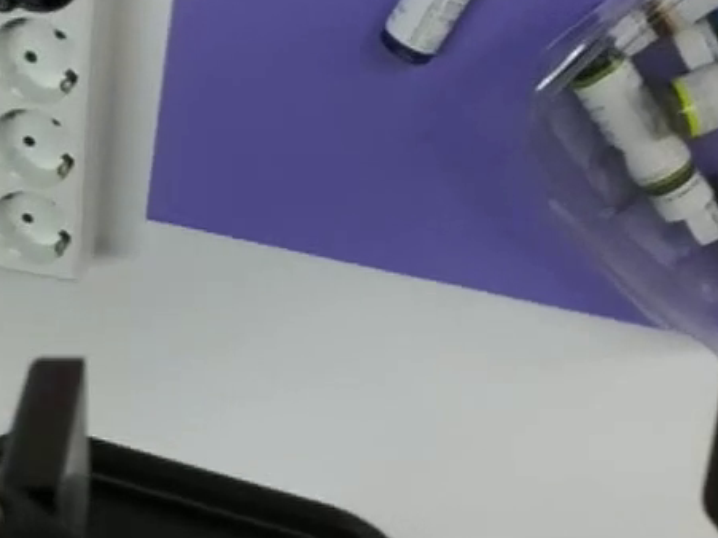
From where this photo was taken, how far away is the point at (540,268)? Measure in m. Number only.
0.565
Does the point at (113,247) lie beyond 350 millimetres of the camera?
yes
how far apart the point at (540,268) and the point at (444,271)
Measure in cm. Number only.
4.4
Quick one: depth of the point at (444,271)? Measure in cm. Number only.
56.8
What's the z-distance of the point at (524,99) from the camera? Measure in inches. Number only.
20.3
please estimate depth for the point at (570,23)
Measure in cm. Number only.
49.6
